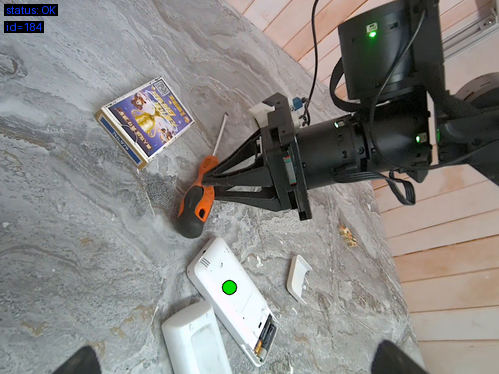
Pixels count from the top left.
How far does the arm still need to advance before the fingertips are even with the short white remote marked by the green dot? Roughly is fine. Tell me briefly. About 15 cm, forward only.
